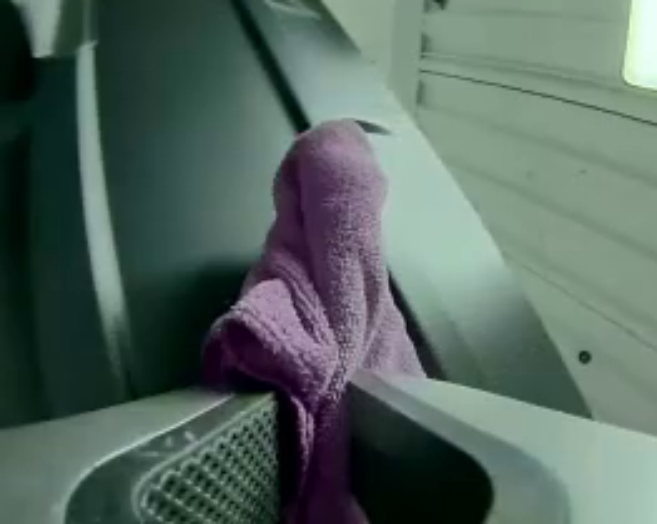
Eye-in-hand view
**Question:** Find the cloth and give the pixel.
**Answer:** (314, 357)

